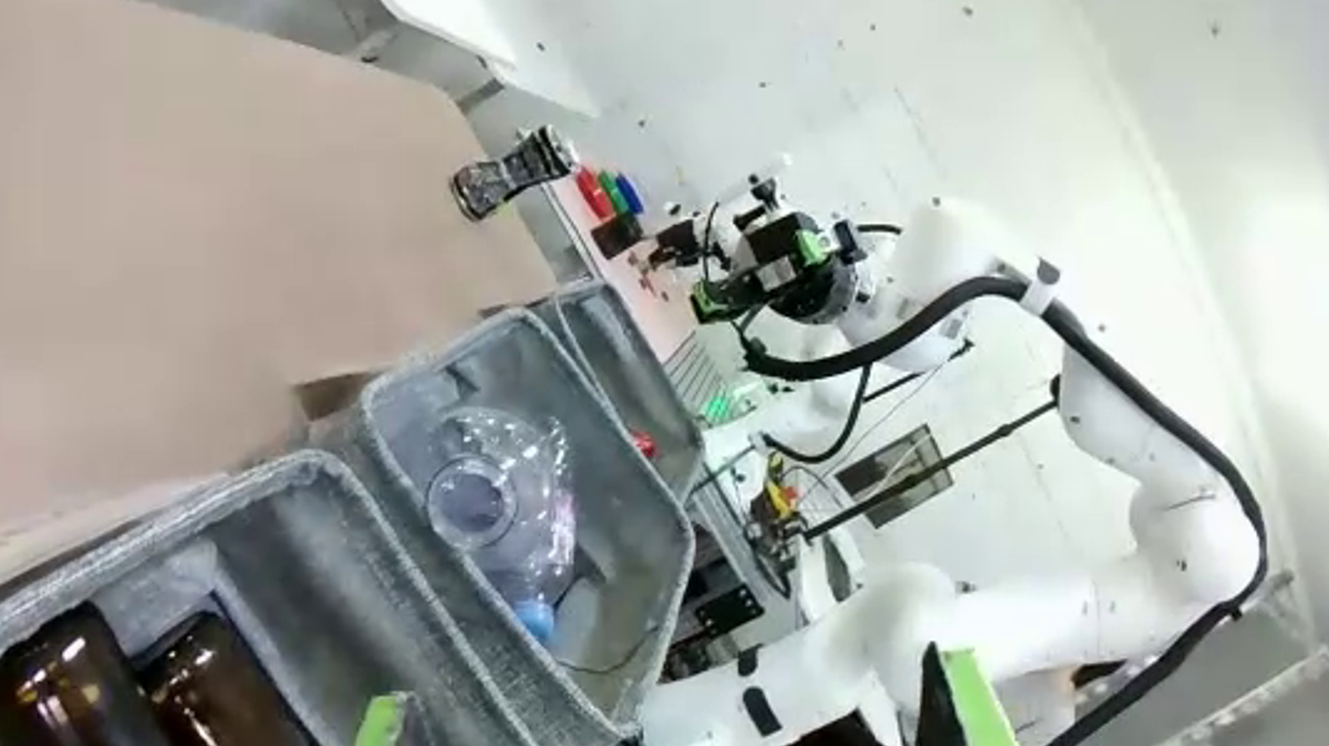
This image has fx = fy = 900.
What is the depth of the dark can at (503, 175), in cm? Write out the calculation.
True size ≈ 13.0 cm
Edges: (458, 199), (569, 142)
Size in pixels = √((569 − 458)² + (199 − 142)²) = 125 px
Distance from the camera = focal length × true size / size in pixels = 900 × 13.0 / 125 = 93.6 cm
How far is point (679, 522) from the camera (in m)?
0.675
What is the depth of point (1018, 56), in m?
2.958
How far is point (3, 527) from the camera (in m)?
0.276
